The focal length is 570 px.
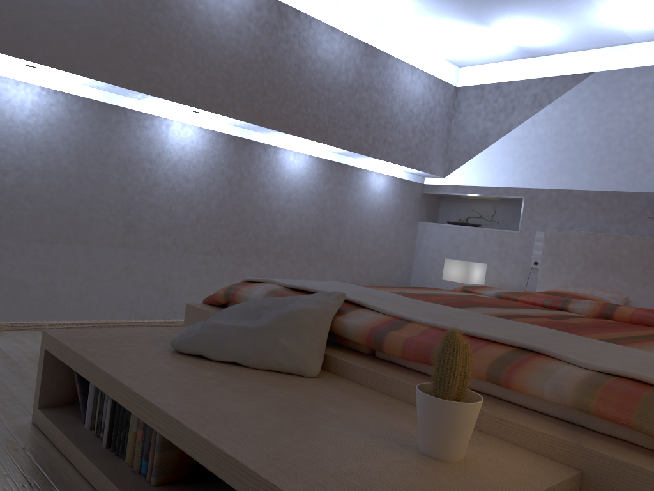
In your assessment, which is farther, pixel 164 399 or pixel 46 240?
pixel 46 240

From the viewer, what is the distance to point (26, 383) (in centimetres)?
222

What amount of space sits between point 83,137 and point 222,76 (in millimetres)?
898

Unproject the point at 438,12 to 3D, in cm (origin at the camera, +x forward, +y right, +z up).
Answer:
(400, 79, 164)

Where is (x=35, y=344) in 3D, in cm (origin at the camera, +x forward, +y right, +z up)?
(281, -145, -49)

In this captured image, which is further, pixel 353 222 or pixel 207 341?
pixel 353 222

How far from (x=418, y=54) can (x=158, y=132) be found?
93.8 inches

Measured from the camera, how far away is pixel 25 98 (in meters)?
2.96

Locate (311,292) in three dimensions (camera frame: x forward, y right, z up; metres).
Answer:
(2.32, -0.06, -0.19)

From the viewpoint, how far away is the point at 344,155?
14.9 feet

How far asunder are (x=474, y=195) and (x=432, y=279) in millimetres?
855

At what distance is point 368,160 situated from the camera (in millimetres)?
4702

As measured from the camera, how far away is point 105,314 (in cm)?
337

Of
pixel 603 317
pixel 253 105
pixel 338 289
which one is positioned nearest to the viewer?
pixel 338 289

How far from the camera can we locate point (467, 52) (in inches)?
186

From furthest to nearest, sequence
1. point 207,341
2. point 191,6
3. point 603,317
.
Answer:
point 191,6
point 603,317
point 207,341

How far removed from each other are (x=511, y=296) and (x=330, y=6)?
2.36 metres

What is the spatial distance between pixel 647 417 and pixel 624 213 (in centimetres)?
322

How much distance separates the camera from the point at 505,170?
4.75 metres

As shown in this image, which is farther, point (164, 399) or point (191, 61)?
point (191, 61)

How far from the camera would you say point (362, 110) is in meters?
4.36

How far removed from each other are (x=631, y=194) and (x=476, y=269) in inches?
47.4

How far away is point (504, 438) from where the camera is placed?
4.45ft
